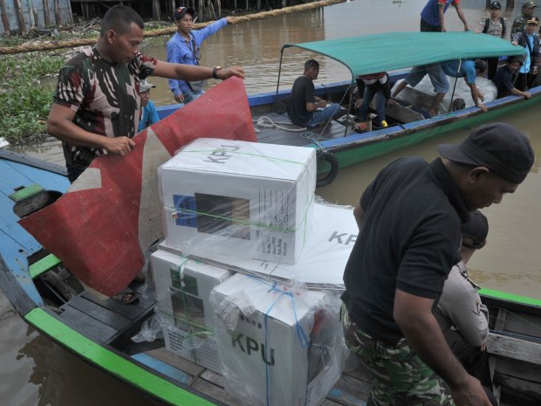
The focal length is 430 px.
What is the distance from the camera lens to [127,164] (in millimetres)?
2507

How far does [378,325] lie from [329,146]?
4.11 m

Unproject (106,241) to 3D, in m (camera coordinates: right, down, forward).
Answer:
(-0.91, 0.21, 2.48)

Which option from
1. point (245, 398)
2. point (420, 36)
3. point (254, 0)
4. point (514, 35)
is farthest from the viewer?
point (254, 0)

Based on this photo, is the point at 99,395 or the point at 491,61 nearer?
the point at 99,395

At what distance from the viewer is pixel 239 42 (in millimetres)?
17179

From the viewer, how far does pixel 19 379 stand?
3.57 metres

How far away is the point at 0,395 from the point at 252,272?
253 centimetres

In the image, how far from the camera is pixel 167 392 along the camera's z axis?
2377 mm

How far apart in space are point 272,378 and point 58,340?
143 centimetres

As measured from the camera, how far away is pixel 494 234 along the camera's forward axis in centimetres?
518

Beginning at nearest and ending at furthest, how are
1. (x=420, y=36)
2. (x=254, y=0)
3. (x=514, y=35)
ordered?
1. (x=420, y=36)
2. (x=514, y=35)
3. (x=254, y=0)

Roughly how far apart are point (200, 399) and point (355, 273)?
1152 mm

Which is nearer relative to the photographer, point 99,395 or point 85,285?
point 85,285

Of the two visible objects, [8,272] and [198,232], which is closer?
[198,232]

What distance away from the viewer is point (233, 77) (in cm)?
294

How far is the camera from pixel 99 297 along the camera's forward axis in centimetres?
256

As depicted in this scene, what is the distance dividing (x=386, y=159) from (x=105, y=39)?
4.94 metres

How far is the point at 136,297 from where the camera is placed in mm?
3187

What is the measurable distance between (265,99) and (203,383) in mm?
5543

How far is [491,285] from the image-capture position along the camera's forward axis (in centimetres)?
448

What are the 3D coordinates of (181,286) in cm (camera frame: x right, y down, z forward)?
(-49, 46, 241)

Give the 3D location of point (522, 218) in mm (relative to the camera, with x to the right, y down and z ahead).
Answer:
(3266, 203, 5445)
